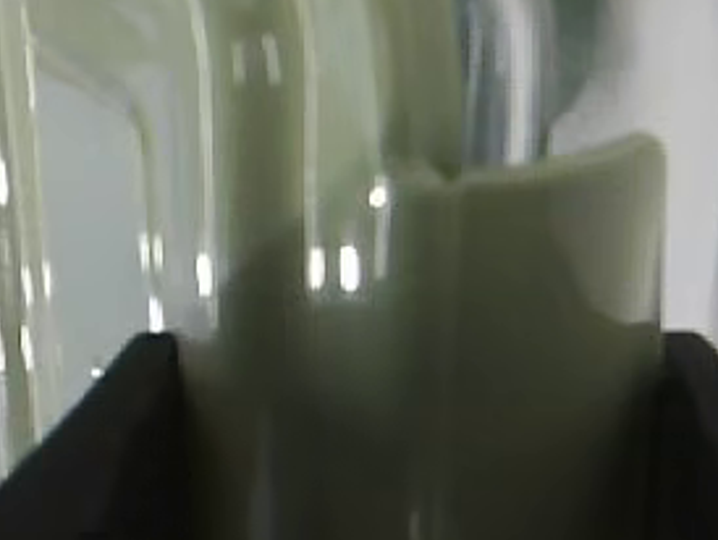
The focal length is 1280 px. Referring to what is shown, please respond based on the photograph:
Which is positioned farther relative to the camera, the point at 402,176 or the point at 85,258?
the point at 85,258

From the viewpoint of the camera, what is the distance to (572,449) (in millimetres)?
97

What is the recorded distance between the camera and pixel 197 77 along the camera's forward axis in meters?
0.09

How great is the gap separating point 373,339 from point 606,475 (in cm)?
2.4

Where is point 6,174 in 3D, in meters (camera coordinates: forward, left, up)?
(0.149, 0.040, 0.011)

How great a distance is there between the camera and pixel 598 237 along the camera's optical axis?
0.09 metres

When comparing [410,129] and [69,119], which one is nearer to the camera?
[410,129]

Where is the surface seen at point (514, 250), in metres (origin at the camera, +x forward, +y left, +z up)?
(0.087, -0.011, 0.001)

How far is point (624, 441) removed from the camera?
0.10 m

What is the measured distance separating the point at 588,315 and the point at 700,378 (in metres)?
0.02

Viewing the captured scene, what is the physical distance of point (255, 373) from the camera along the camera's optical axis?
0.320 ft

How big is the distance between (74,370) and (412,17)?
3.00 inches

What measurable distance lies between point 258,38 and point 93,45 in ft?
0.10

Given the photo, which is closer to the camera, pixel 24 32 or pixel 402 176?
pixel 402 176

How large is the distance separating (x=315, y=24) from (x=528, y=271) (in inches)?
0.88

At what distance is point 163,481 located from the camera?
10.1 cm

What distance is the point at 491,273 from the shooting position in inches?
3.45

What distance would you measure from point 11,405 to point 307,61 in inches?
3.70

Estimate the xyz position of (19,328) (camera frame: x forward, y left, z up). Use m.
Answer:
(0.159, 0.041, -0.007)

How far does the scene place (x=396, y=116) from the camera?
0.08 m

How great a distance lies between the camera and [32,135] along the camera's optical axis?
0.454 ft
